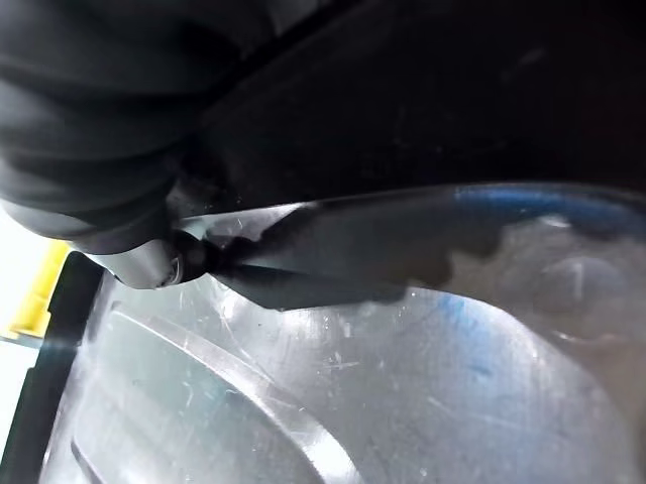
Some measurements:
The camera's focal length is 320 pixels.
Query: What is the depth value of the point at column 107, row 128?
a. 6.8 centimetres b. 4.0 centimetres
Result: a
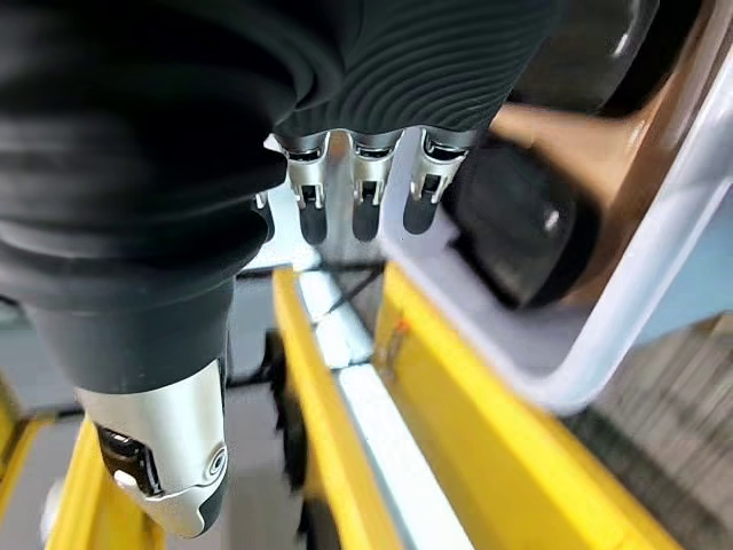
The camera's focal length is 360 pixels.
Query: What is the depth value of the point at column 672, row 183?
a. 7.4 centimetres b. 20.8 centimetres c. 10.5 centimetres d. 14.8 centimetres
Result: b
